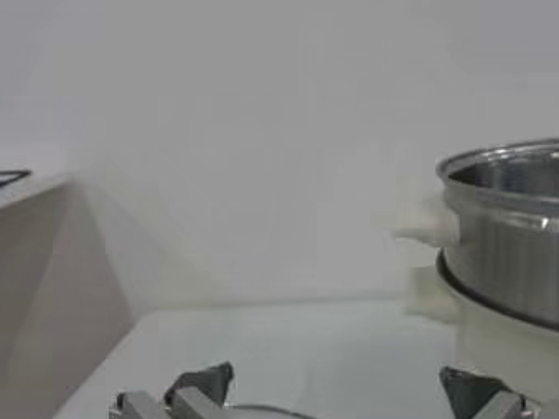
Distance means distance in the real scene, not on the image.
line length the spot at (x=162, y=88) to the spot at (x=437, y=38) = 34.7 cm
line length the spot at (x=60, y=124) to the spot at (x=234, y=271) = 29.8 cm
line length the spot at (x=488, y=243) to the spot at (x=35, y=18) = 64.4 cm
estimated depth of the spot at (x=162, y=88) = 70.9 cm
camera range to the spot at (x=60, y=124) = 73.7 cm
